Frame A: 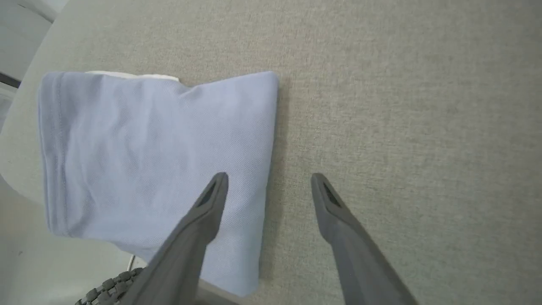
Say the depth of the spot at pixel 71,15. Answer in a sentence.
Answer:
It's roughly 36.2 cm from the lens.
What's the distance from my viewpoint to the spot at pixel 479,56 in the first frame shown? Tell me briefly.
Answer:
Maybe 13.2 cm.
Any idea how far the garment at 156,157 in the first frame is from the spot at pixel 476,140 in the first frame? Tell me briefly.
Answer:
Approximately 23.3 cm.
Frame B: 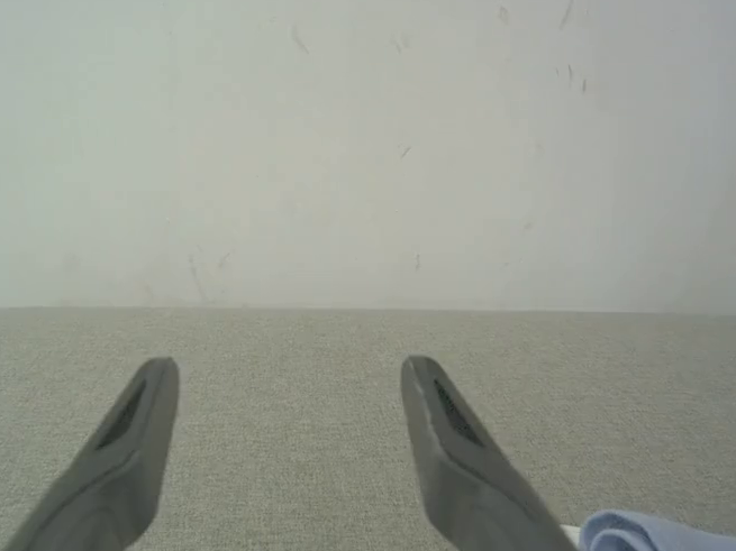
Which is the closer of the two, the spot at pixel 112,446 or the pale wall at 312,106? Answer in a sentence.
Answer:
The spot at pixel 112,446 is closest.
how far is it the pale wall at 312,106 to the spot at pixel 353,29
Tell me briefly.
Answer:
Somewhere around 8.0 cm.
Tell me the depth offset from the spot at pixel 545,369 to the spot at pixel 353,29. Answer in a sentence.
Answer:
The spot at pixel 353,29 is 11.9 cm farther back.
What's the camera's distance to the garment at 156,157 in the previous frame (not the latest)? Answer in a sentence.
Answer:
It's roughly 18.0 cm from the lens.
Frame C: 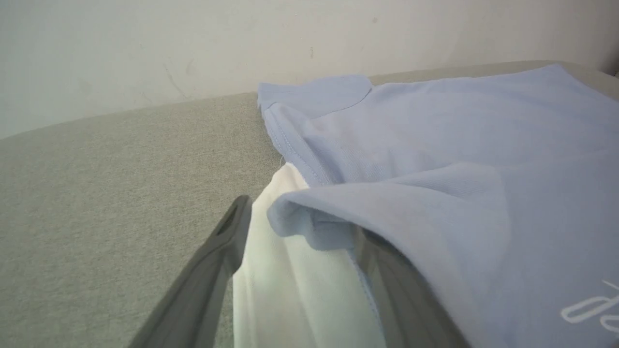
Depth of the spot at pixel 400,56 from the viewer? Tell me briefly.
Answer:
Looks like 50.2 cm.
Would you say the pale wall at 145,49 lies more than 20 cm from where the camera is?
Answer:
yes
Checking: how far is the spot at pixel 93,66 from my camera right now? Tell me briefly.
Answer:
Roughly 37.4 cm from the viewpoint.
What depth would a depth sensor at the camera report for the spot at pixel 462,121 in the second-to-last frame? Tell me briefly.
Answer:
Around 58.7 cm.
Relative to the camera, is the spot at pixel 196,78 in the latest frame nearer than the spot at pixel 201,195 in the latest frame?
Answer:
no
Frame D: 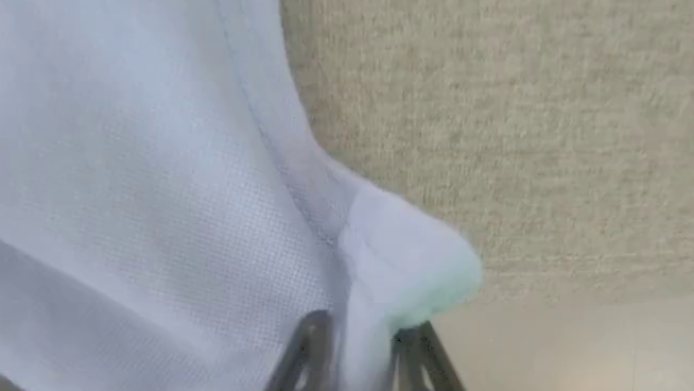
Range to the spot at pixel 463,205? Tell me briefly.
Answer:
14.6 cm or so.
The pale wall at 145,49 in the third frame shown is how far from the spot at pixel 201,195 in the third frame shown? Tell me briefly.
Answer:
About 32.7 cm.
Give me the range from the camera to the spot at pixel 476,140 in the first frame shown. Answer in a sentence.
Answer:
The camera is 12.4 cm from the spot at pixel 476,140 in the first frame shown.
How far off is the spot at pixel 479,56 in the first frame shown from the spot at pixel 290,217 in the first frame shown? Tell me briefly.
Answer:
About 17.0 cm.
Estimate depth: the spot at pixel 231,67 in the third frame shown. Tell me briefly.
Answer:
Looks like 43.2 cm.
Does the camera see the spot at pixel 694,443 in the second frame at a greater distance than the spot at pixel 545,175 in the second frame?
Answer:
no
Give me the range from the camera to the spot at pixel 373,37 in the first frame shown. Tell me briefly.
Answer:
Around 15.7 cm.
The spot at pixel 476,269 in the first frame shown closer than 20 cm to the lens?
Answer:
yes
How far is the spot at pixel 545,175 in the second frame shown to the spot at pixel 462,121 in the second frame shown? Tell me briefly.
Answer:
Around 11.5 cm, point to point.
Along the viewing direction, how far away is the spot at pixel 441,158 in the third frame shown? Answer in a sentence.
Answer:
The spot at pixel 441,158 in the third frame shown sits about 20.4 cm away.
